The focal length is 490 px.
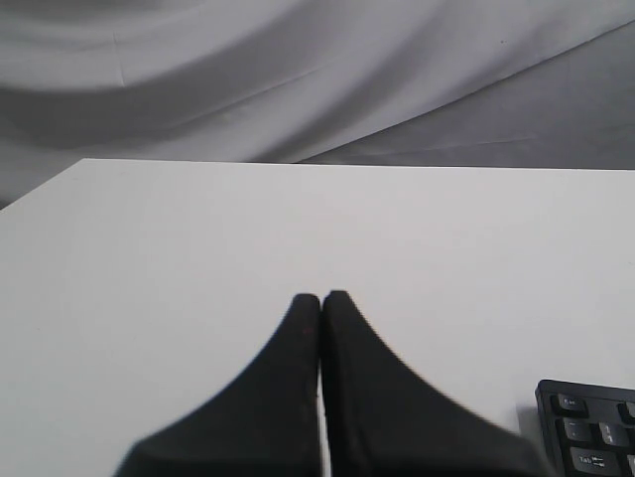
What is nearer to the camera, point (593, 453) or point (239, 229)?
point (593, 453)

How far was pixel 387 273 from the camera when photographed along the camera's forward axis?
0.445 metres

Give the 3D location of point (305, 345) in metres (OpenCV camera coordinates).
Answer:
(-0.002, 0.024, 0.090)

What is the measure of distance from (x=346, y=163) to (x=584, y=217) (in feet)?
2.534

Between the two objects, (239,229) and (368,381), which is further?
(239,229)

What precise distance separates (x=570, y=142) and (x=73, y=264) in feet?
3.383

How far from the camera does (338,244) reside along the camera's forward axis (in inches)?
19.33

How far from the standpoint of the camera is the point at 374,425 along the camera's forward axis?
0.202ft

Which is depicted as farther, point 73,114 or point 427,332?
point 73,114

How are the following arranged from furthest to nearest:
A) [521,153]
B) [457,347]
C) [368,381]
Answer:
[521,153]
[457,347]
[368,381]

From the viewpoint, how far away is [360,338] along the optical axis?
9.3 centimetres

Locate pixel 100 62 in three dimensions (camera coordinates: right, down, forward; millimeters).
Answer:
(-496, -355, 1137)

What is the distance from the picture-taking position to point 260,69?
3.728ft

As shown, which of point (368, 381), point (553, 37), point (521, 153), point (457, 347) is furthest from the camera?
point (521, 153)

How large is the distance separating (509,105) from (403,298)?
32.63 inches

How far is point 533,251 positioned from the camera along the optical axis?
45.6cm

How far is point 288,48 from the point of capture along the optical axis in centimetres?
110.5

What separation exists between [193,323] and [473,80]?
90.3 cm

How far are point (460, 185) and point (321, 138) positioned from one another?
0.679 m

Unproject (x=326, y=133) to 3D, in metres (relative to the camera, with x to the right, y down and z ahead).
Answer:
(0.028, -0.205, 1.207)

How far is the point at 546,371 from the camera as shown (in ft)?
1.106

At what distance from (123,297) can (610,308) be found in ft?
1.337

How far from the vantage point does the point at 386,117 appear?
3.829ft
